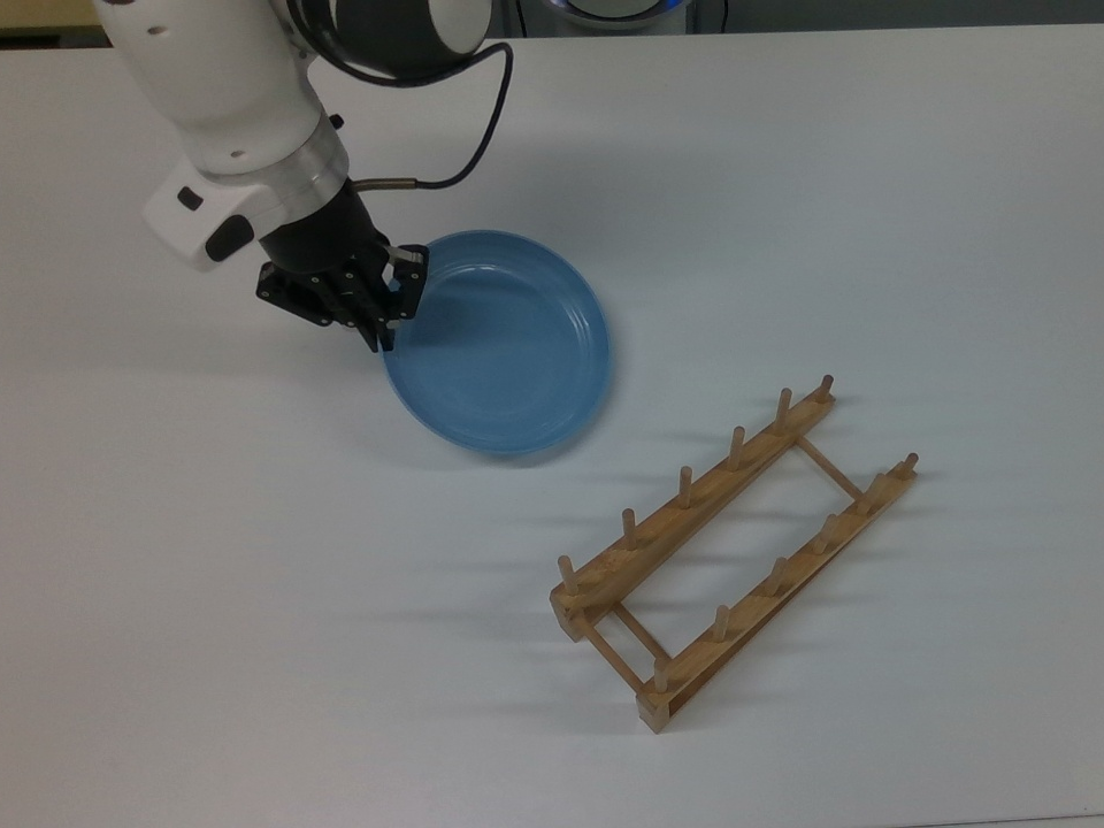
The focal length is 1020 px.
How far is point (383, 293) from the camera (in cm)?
79.6
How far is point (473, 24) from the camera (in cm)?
60.4
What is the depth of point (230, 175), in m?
0.620
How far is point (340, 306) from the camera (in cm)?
77.1
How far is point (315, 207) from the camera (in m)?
0.659
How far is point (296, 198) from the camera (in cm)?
64.6
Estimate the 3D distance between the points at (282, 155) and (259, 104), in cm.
3.7
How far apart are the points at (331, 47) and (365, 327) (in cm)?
24.9
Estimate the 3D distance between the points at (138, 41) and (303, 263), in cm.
18.6
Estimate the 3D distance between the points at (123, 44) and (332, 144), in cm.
13.3
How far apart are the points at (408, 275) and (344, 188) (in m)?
0.081
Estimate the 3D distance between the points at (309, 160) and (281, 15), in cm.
8.4
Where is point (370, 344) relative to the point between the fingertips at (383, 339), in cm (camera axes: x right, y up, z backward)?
-0.6, -0.5, 1.5
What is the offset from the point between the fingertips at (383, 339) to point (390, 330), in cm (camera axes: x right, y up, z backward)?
1.2, 0.6, 2.1
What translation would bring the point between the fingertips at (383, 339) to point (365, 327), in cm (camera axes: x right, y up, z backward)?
-0.5, 0.8, 3.0
